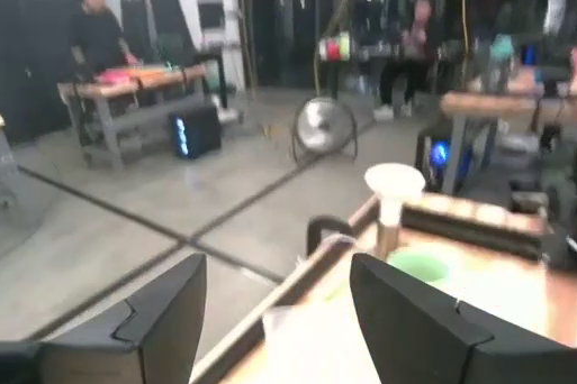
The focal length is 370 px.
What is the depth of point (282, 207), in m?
2.720
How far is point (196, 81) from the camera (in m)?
3.868
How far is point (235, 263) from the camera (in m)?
2.142
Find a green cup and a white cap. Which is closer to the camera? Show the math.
Green cup: at (421, 263), depth ≈ 52.8 cm
White cap: at (393, 179), depth ≈ 61.3 cm
Compare the depths: 52.8 < 61.3
Closer: green cup
